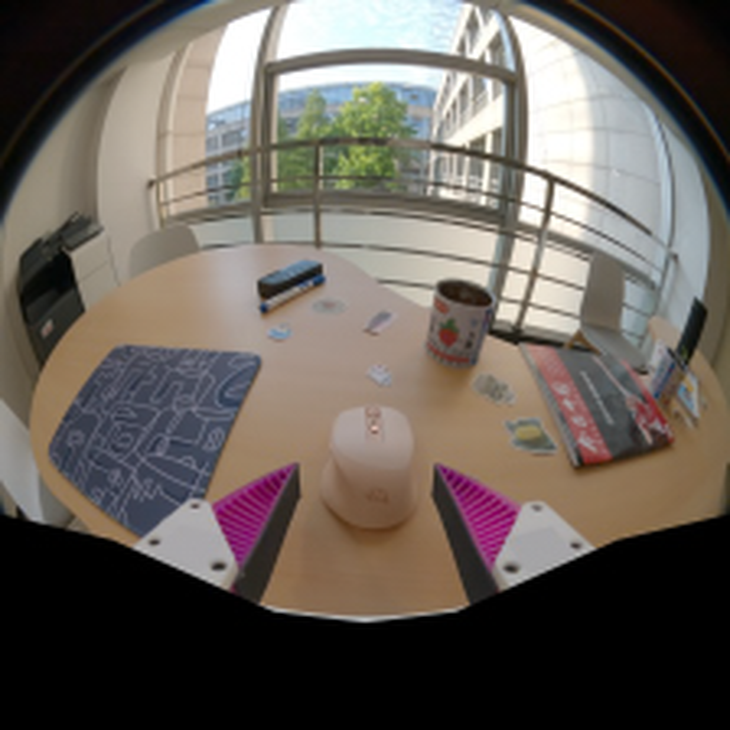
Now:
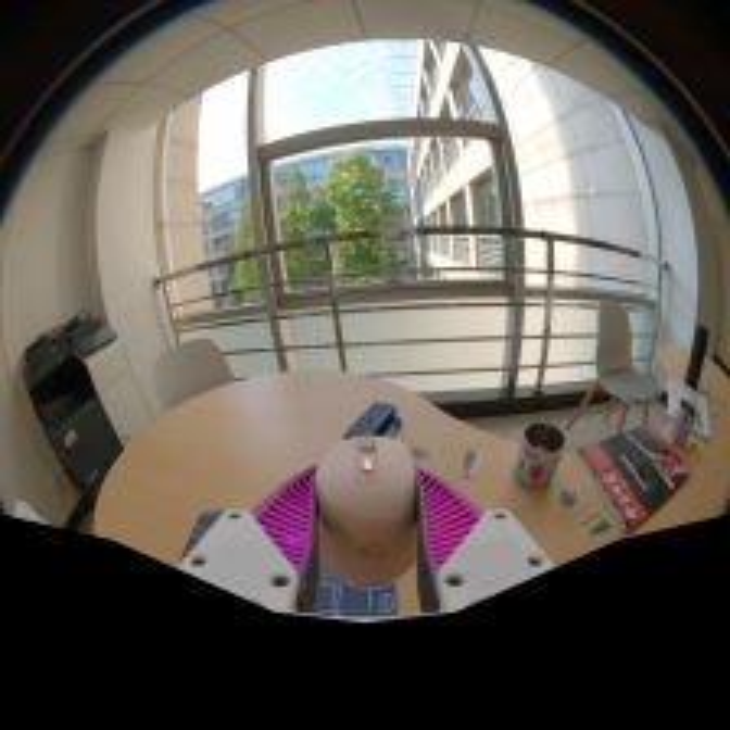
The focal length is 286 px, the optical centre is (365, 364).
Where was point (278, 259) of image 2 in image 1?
[269, 158]
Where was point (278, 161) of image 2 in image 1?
[287, 77]
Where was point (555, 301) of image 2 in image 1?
[548, 242]
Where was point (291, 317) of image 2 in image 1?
[274, 213]
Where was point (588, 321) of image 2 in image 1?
[579, 271]
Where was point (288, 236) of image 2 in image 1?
[283, 139]
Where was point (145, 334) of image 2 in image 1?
[132, 230]
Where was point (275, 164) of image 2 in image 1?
[283, 80]
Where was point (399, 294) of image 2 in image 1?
[384, 203]
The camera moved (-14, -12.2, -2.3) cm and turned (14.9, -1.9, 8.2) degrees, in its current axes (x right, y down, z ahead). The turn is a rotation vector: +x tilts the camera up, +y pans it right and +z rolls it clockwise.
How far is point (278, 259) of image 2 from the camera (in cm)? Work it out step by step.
Same point in image 1: (269, 158)
Lens distortion: too large to triangulate
Depth by eye ≈ 165.6 cm
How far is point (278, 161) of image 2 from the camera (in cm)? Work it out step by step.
Same point in image 1: (287, 77)
Lens distortion: too large to triangulate
Depth by eye ≈ 140.7 cm
